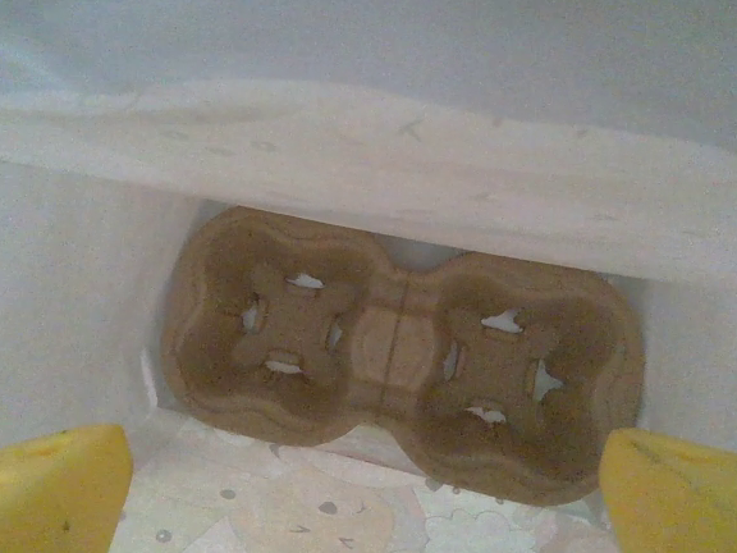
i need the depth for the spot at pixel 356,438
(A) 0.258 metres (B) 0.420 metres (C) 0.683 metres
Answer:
A
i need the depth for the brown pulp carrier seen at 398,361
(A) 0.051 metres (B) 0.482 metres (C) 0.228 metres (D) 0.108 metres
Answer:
C
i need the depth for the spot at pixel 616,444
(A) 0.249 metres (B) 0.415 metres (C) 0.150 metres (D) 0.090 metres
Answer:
D
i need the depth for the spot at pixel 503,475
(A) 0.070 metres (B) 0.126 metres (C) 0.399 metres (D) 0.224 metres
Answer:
D
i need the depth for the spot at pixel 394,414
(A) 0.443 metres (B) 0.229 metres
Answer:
B
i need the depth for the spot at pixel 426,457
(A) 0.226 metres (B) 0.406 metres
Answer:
A
